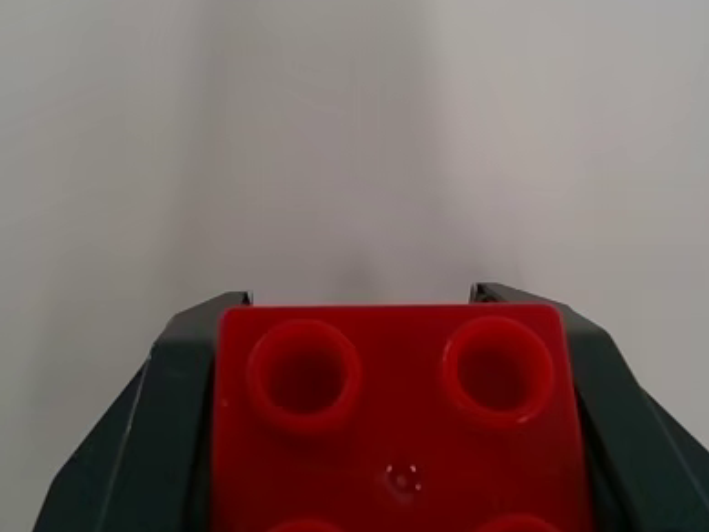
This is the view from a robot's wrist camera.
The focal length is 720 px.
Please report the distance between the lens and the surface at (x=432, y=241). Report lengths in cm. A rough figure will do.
13 cm.

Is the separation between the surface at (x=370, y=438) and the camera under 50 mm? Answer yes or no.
No.

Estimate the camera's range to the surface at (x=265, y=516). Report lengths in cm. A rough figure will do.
6 cm.

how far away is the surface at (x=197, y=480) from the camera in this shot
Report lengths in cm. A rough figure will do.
6 cm.

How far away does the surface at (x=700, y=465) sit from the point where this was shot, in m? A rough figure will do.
0.06 m.

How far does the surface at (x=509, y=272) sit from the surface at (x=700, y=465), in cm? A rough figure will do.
7 cm.

